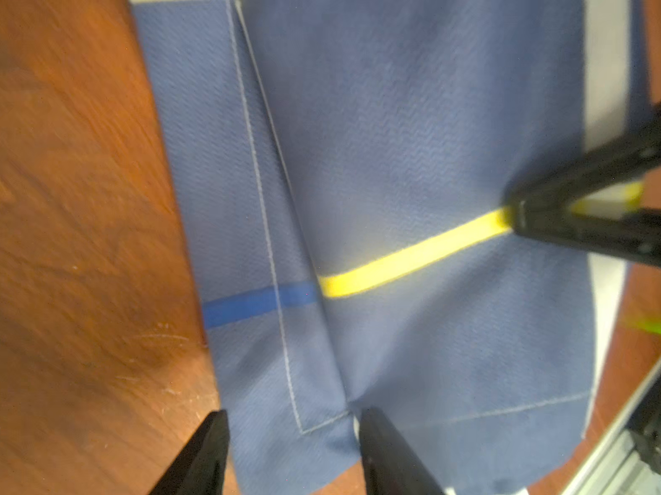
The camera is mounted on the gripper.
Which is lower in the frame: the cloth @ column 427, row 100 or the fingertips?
The fingertips

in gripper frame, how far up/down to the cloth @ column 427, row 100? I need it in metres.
Up by 0.088 metres

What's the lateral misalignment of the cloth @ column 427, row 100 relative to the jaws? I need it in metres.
Right by 0.036 metres

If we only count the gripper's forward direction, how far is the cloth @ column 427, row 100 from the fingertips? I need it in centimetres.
Approximately 2.7 centimetres

